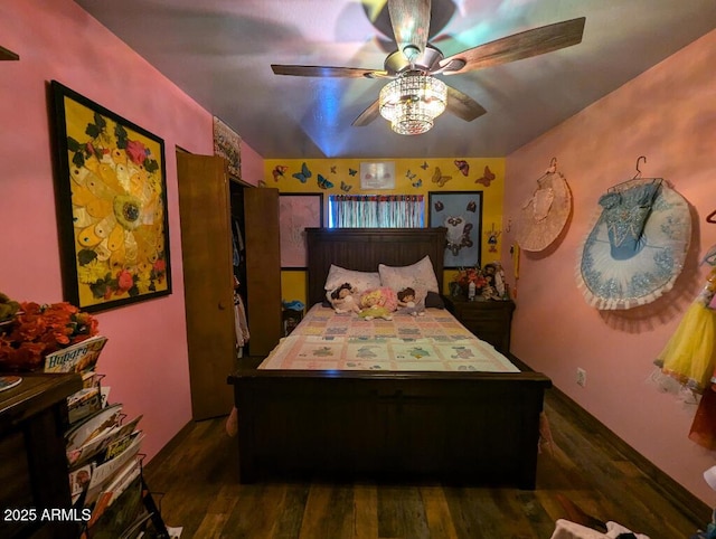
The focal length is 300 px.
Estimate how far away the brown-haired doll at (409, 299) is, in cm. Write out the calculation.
Edges: (411, 287), (411, 315)
Actual size: about 27.8 cm
Size in pixels = 315 - 287 = 28 px
Depth = focal length * actual size / size in pixels = 300 * 27.8 / 28 = 297.9 cm
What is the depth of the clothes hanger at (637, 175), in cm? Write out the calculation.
Edges: (607, 190), (662, 180)
Actual size: about 33.8 cm
Size in pixels = sqrt((662 - 607)^2 + (190 - 180)^2) = 56 px
Depth = focal length * actual size / size in pixels = 300 * 33.8 / 56 = 181.1 cm
